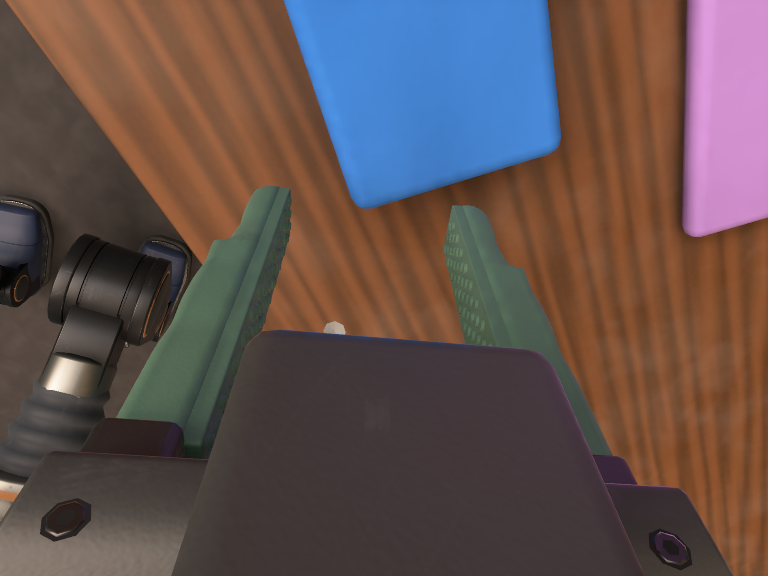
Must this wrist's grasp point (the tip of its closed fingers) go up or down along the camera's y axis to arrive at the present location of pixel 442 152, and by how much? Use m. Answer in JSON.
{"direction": "up", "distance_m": 0.023}

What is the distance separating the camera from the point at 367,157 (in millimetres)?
170

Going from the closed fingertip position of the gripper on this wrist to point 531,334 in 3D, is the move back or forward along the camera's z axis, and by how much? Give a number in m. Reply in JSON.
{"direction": "back", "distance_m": 0.058}

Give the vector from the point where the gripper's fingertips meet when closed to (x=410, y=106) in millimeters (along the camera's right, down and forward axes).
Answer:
(13, -35, -4)

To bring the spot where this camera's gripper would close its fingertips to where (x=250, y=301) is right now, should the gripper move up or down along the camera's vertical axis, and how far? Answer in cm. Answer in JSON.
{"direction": "down", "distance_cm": 2.5}

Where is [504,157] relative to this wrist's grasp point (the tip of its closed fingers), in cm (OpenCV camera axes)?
(4.6, -2.2, 0.7)

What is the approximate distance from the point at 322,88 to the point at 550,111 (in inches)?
2.92

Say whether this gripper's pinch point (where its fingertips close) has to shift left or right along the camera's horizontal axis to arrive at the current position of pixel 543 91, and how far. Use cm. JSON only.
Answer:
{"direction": "right", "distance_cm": 5.6}

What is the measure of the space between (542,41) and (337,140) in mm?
70

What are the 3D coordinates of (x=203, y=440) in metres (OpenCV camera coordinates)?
(-0.027, 0.023, 0.078)

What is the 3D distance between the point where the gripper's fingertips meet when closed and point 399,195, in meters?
0.018

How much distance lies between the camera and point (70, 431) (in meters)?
0.556

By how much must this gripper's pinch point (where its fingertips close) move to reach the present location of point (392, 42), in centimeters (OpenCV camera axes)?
(0.7, -5.1, -1.4)

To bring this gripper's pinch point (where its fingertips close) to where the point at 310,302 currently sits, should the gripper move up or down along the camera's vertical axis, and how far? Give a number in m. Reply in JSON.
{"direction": "down", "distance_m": 0.029}

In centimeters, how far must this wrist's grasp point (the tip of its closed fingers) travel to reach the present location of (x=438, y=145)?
3.4

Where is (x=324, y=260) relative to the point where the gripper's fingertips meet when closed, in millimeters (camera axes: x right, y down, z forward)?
(-22, 10, 59)

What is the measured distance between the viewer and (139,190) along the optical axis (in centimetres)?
94.9

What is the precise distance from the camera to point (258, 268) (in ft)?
0.391

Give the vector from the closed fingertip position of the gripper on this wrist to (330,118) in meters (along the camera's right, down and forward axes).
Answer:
(-0.013, -0.032, -0.003)

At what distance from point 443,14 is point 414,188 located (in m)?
0.054
